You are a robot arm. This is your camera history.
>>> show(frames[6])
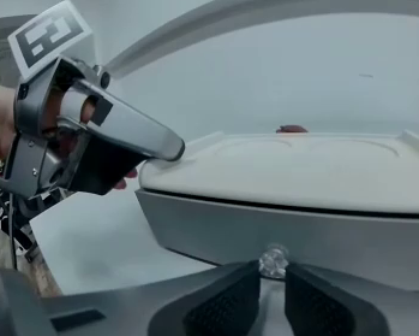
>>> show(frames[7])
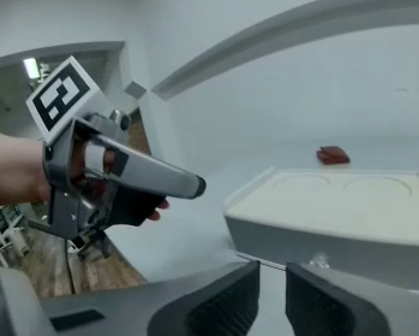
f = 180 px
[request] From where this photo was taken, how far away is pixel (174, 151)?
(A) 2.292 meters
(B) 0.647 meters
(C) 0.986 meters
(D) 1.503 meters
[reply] A
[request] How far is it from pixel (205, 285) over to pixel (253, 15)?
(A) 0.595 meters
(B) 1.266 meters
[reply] B
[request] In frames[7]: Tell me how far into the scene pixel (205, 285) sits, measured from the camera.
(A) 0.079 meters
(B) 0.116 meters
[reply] A
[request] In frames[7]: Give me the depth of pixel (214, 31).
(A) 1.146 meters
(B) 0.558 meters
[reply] A
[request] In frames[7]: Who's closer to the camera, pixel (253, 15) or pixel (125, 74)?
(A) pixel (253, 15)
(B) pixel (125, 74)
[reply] A
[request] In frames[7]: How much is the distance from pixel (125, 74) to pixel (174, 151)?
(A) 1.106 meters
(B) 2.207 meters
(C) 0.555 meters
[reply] A
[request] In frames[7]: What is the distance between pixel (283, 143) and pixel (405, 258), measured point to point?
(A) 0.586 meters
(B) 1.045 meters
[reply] B
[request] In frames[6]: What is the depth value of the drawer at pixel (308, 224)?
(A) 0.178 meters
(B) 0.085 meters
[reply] B
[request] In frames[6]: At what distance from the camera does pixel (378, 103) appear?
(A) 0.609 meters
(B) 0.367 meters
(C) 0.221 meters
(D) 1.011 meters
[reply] A
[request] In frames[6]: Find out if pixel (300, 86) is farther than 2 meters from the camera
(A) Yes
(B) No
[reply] B
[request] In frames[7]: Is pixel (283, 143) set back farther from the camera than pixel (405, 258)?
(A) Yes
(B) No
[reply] A
